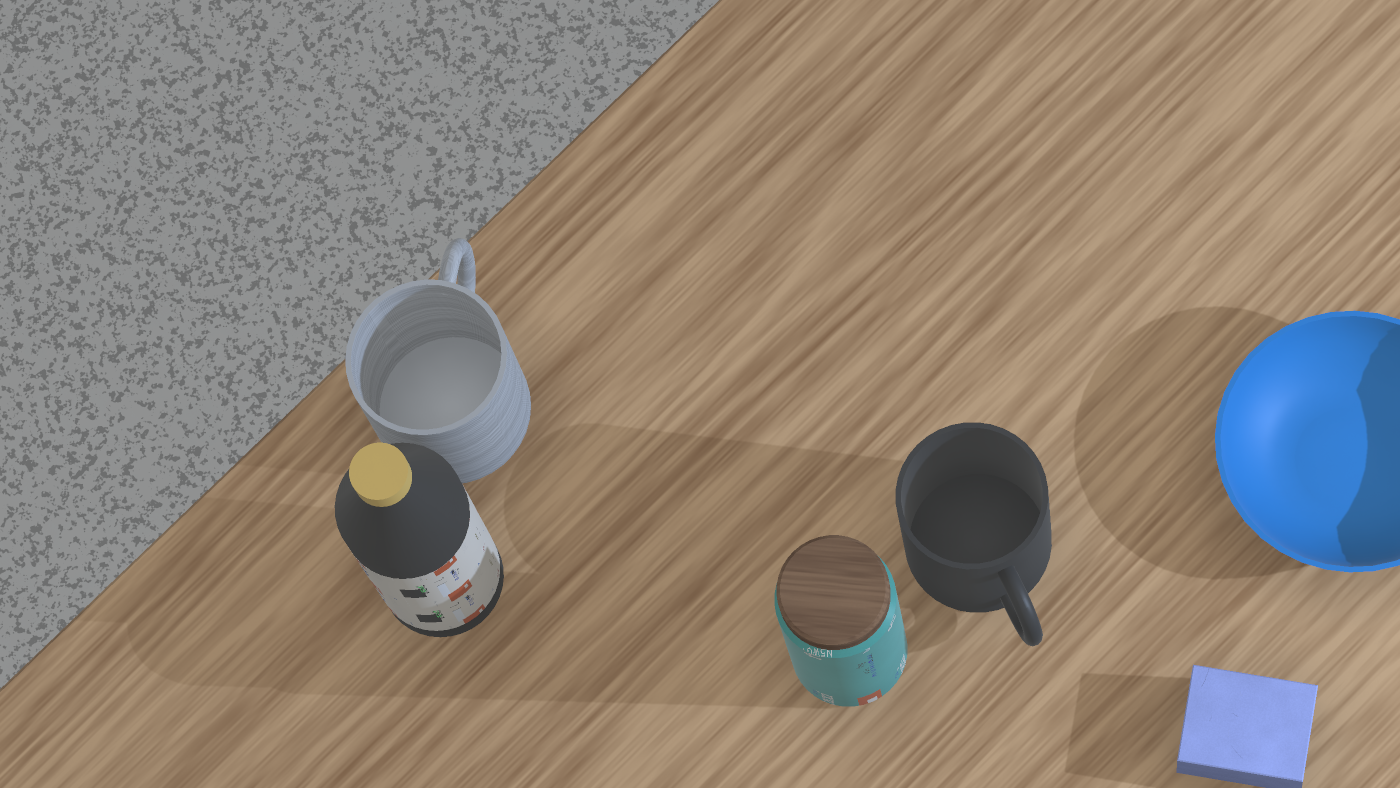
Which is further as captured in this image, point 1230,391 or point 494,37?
point 494,37

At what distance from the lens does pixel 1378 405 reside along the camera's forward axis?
2.35 m

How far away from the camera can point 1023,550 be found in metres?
2.26

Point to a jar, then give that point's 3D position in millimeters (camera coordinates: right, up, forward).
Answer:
(841,620), at (72, -115, 2208)

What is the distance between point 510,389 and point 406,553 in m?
0.15

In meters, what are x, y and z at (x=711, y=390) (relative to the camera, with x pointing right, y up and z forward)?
(0.006, 0.002, 2.395)

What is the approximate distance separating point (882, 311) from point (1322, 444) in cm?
25.2

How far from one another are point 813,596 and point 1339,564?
294mm

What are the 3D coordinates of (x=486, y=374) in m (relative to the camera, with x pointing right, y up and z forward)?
(-0.118, 0.011, 2.406)

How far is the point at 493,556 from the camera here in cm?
233.7

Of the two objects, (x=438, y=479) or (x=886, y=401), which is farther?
(x=886, y=401)

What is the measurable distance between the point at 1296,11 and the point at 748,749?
1.697ft

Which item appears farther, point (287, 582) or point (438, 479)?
point (287, 582)

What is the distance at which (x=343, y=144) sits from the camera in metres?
3.22

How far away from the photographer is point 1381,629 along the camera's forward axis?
2.32 meters

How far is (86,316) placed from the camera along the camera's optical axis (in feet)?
10.48

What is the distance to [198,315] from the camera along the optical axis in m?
3.19

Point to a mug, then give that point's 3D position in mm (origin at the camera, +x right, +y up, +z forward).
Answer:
[977,521], at (151, -69, 2354)

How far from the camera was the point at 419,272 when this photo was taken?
10.433ft
